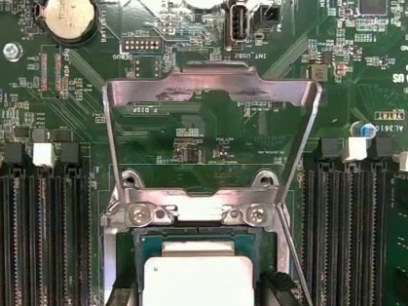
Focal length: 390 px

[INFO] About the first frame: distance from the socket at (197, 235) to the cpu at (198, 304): 2.6cm
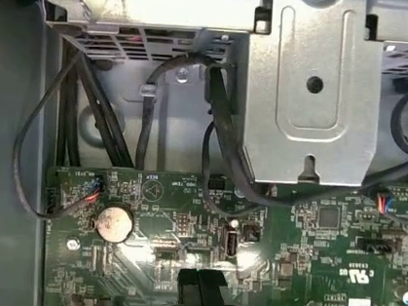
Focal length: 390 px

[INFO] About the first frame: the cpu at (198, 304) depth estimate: 15.3cm
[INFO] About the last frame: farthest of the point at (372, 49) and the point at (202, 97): the point at (202, 97)
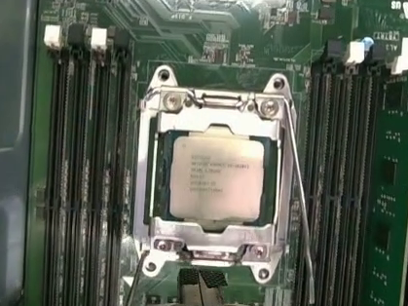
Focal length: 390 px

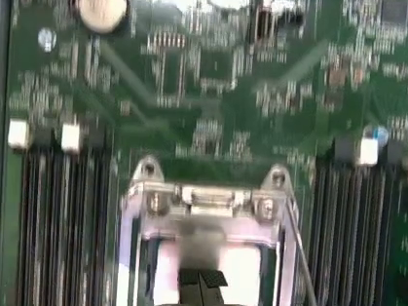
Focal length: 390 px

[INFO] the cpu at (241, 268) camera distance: 16.5cm
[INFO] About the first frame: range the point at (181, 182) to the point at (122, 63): 5.5cm
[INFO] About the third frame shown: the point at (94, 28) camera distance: 16.6cm
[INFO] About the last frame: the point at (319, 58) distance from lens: 16.9cm
